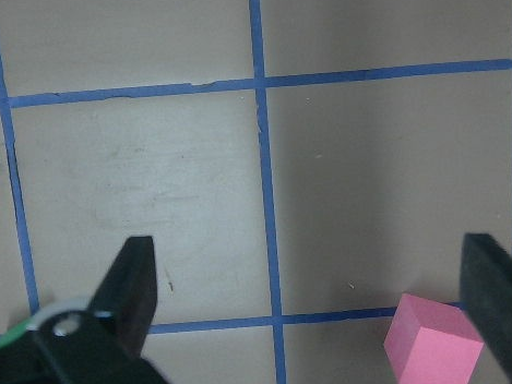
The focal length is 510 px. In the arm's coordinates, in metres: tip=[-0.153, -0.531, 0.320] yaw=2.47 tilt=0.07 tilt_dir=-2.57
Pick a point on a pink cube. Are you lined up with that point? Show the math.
Pink cube: at (432, 346)
Where the gripper would land: (283, 116)
Error right in the image ~ 0.127 m
Error up in the image ~ -0.199 m
Image right, in the arm's axes = (cos(yaw), sin(yaw)) = (cos(2.47), sin(2.47)) = (-0.783, 0.622)
Image up, in the arm's axes = (-sin(yaw), cos(yaw)) = (-0.622, -0.783)
Move = error right * image right + error up * image up = 0.127 * (-0.783, 0.622) + (-0.199) * (-0.622, -0.783) = (0.024, 0.235) m
New position = tip + move = (-0.153, -0.531) + (0.024, 0.235) = (-0.129, -0.296) m
Distance to move = sqrt(0.024**2 + 0.235**2) = 0.236 m
Lined up (within 0.02 m)? 0.236 >= 0.02, so no
